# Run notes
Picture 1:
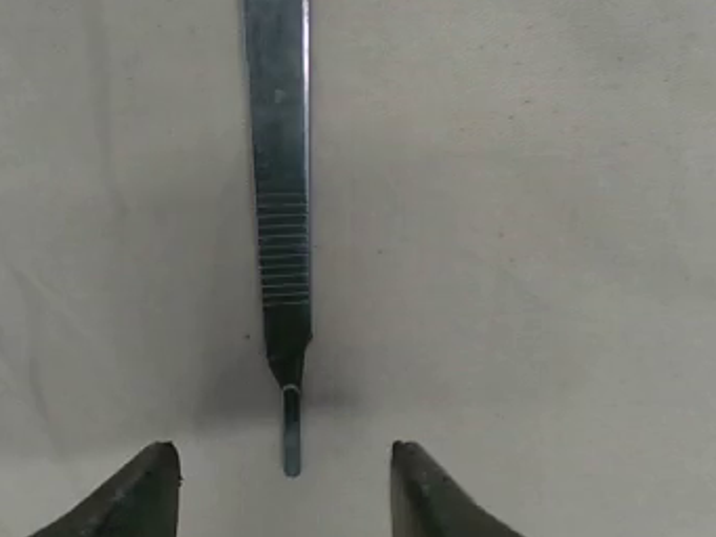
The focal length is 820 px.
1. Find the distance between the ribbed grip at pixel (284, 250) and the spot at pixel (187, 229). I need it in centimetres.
About 1.8 centimeters apart.
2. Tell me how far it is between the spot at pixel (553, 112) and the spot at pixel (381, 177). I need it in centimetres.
Approximately 3.2 centimeters.
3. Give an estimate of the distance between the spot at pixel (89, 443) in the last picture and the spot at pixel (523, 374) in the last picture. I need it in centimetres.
Around 9.1 centimeters.
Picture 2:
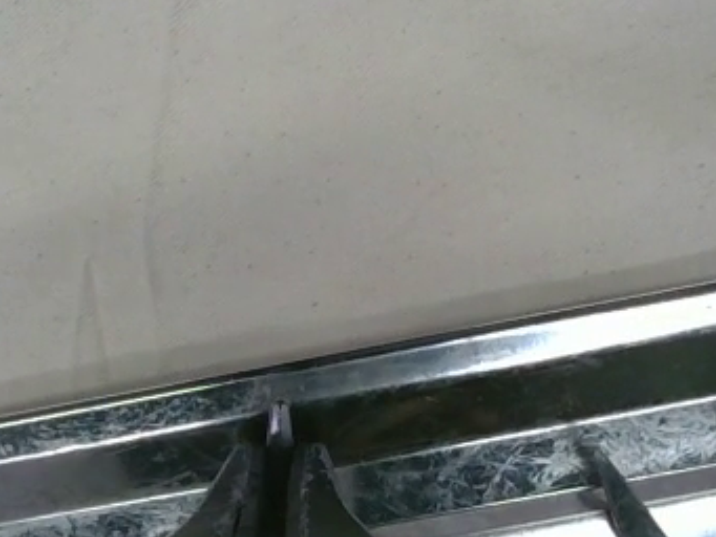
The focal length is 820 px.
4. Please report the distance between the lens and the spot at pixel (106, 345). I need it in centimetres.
I'd estimate 14.6 centimeters.
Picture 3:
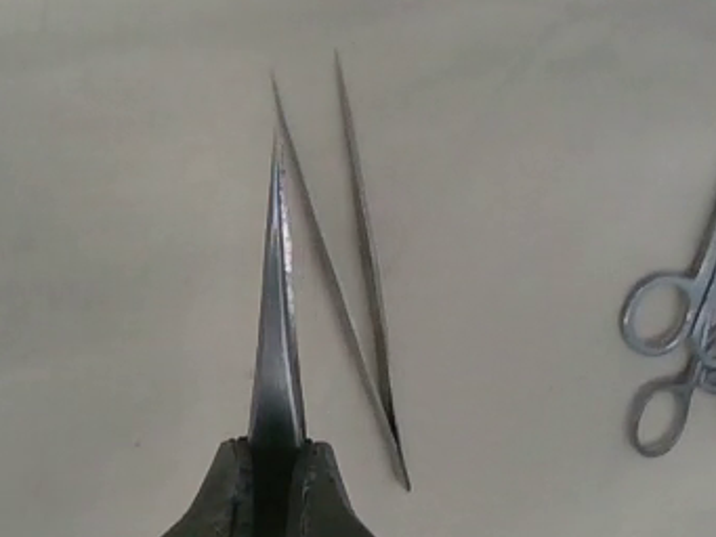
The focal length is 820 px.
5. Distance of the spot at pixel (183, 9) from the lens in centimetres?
Approximately 19.4 centimeters.
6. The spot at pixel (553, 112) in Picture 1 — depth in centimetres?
That's 14.5 centimeters.
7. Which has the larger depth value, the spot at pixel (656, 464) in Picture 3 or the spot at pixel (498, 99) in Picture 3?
The spot at pixel (656, 464) in Picture 3 is further away.
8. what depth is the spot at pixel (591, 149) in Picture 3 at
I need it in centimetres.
Around 25.0 centimeters.
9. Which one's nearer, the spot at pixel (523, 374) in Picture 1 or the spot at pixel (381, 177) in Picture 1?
Looks like the spot at pixel (381, 177) in Picture 1.
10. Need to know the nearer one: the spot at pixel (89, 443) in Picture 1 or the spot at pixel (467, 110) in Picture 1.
It's the spot at pixel (467, 110) in Picture 1.
